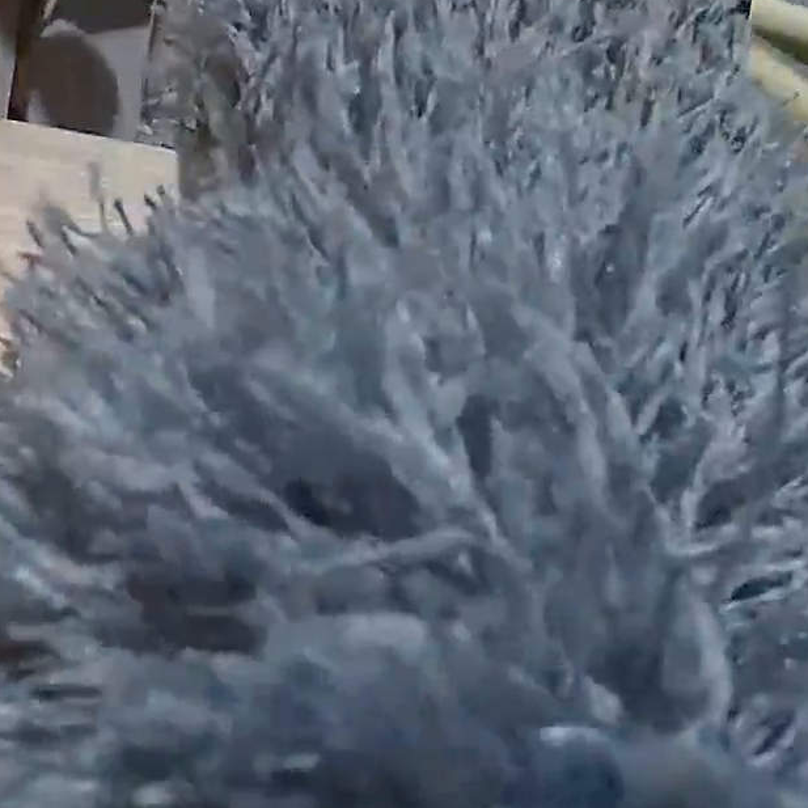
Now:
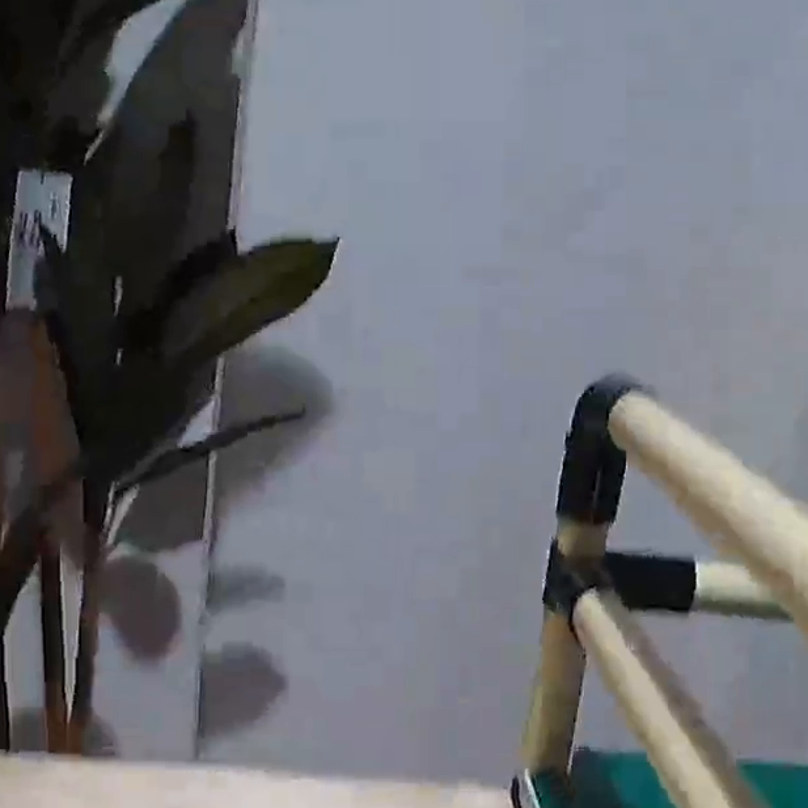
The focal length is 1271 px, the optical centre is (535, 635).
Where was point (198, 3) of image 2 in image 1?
out of view
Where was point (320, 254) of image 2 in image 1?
out of view
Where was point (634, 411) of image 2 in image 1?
out of view
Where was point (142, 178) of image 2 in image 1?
out of view
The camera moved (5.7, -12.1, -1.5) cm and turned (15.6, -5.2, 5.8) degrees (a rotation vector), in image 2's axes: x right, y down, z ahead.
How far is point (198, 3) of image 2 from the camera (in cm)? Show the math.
In image 1: out of view, so can't triangulate
Estimated depth ~ 126.3 cm
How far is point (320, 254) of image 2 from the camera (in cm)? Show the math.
In image 1: out of view, so can't triangulate
Estimated depth ~ 129.8 cm
